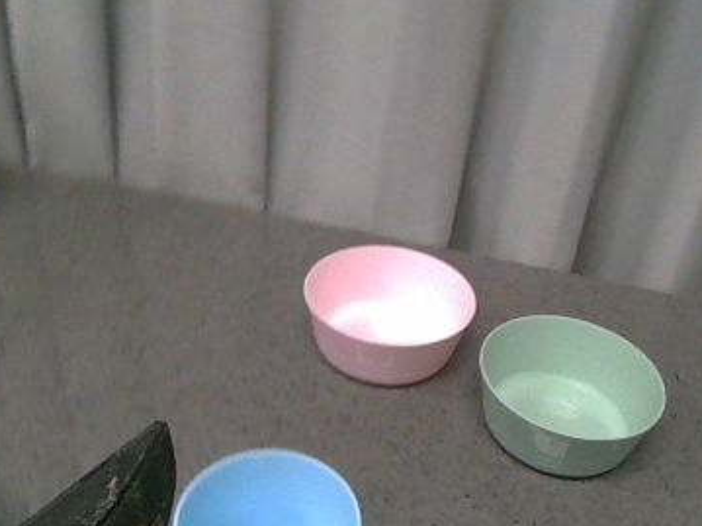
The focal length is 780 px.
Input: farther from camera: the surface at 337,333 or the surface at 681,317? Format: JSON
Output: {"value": "surface at 681,317"}
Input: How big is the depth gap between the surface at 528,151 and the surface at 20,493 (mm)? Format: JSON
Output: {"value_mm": 214}
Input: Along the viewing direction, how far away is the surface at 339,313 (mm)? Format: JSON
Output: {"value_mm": 586}
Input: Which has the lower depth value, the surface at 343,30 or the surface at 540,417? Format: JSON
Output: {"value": "surface at 540,417"}
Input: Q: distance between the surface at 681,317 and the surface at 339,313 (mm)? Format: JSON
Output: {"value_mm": 292}
